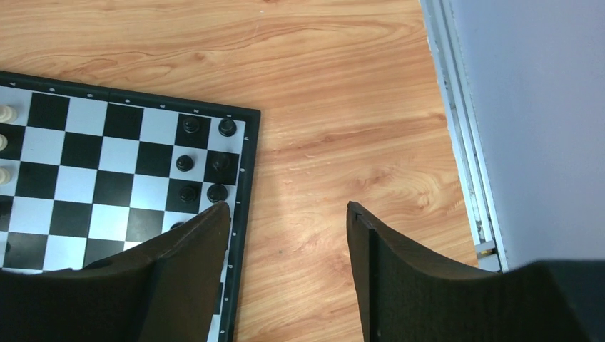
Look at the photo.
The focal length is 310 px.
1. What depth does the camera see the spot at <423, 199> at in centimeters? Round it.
35
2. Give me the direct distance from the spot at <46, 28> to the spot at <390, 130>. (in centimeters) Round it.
36
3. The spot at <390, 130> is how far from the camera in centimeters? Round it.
35
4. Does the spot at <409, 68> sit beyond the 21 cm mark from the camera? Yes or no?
Yes
